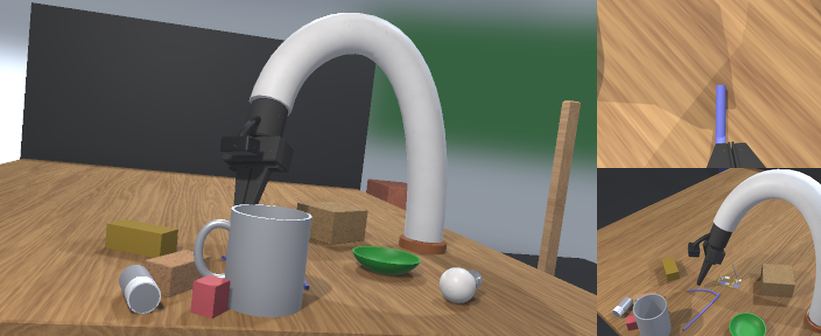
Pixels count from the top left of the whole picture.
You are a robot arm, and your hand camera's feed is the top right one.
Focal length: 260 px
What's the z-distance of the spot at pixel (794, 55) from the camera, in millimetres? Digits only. 154
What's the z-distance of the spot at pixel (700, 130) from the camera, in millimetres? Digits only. 152
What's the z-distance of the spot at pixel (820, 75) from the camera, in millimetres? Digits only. 150
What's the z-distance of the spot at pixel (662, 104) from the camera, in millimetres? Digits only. 158
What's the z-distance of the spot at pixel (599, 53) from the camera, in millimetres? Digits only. 169
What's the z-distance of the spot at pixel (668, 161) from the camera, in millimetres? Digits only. 151
